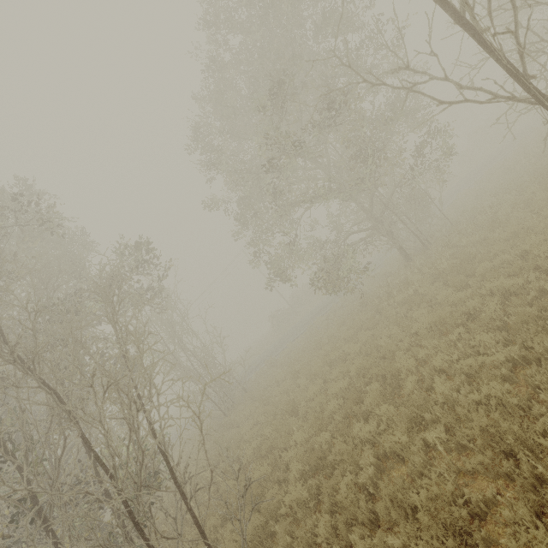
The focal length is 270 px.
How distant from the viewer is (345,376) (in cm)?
977

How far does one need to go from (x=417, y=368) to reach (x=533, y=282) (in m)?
3.33

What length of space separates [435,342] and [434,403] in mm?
1970

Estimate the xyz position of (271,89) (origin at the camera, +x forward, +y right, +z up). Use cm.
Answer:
(978, -11, 659)

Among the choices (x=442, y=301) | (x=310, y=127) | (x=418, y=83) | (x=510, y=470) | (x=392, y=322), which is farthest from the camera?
(x=310, y=127)

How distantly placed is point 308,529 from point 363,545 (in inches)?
59.9

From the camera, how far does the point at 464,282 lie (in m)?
9.27

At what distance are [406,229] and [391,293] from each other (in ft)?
19.2

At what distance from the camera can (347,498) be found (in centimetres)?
495

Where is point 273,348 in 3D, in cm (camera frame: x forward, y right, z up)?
(2614, -4, -715)

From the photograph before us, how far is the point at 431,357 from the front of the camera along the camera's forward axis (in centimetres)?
711

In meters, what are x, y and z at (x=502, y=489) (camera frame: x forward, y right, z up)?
(3.77, 3.14, -2.96)

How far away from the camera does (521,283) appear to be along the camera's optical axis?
21.6ft

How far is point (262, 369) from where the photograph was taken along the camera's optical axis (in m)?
21.0

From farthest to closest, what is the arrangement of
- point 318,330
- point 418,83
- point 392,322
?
point 318,330, point 392,322, point 418,83

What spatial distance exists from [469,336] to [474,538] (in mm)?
4107

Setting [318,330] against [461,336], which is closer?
[461,336]

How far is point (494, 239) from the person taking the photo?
32.1 feet

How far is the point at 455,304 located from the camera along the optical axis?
8.30 m

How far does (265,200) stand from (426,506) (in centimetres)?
1652

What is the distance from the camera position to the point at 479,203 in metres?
15.2

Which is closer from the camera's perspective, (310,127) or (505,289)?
(505,289)

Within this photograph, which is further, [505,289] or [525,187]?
[525,187]
